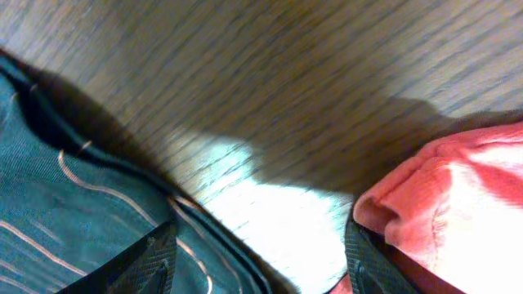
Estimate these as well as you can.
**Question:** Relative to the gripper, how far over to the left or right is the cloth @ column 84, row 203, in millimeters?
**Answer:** 68 mm left or so.

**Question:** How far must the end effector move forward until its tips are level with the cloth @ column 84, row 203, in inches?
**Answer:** 0.4 in along the approach axis.

